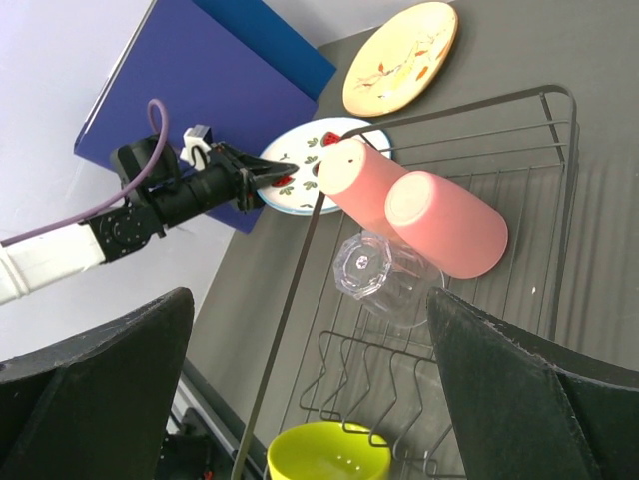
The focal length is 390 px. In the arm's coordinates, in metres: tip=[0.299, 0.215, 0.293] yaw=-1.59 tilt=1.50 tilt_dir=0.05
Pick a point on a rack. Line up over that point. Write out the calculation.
Rack: at (366, 372)
Going straight down, the gripper lands at: (543, 407)
Offset right in the image ≈ -0.171 m
Offset up in the image ≈ 0.062 m
Image right, in the arm's axes = (cos(yaw), sin(yaw)) = (cos(-1.59), sin(-1.59)) = (-0.019, -1.000)
Image up, in the arm's axes = (-sin(yaw), cos(yaw)) = (1.000, -0.019)
Move = offset right · image right + offset up · image up = -0.171 · (-0.019, -1.000) + 0.062 · (1.000, -0.019) = (0.065, 0.170) m
New position = tip + move = (0.299, 0.215) + (0.065, 0.170) = (0.364, 0.385) m
Length of the move = √(0.065² + 0.170²) = 0.182 m
Lined up already (within 0.02 m)? 0.182 ≥ 0.02, so no
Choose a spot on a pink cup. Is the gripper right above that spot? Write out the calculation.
Pink cup: at (437, 217)
Going straight down, the gripper lands at: (543, 407)
Offset right in the image ≈ -0.004 m
Offset up in the image ≈ 0.128 m
Image right, in the arm's axes = (cos(yaw), sin(yaw)) = (cos(-1.59), sin(-1.59)) = (-0.019, -1.000)
Image up, in the arm's axes = (-sin(yaw), cos(yaw)) = (1.000, -0.019)
Move = offset right · image right + offset up · image up = -0.004 · (-0.019, -1.000) + 0.128 · (1.000, -0.019) = (0.128, 0.002) m
New position = tip + move = (0.299, 0.215) + (0.128, 0.002) = (0.427, 0.217) m
Length of the move = √(0.128² + 0.002²) = 0.128 m
Lined up (within 0.02 m)? 0.128 ≥ 0.02, so no
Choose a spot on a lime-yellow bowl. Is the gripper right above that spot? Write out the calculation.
Lime-yellow bowl: at (318, 450)
Going straight down, the gripper lands at: (543, 407)
Offset right in the image ≈ -0.206 m
Offset up in the image ≈ -0.019 m
Image right, in the arm's axes = (cos(yaw), sin(yaw)) = (cos(-1.59), sin(-1.59)) = (-0.019, -1.000)
Image up, in the arm's axes = (-sin(yaw), cos(yaw)) = (1.000, -0.019)
Move = offset right · image right + offset up · image up = -0.206 · (-0.019, -1.000) + (-0.019) · (1.000, -0.019) = (-0.015, 0.206) m
New position = tip + move = (0.299, 0.215) + (-0.015, 0.206) = (0.284, 0.421) m
Length of the move = √((-0.015)² + 0.206²) = 0.207 m
Lined up (within 0.02 m)? 0.207 ≥ 0.02, so no
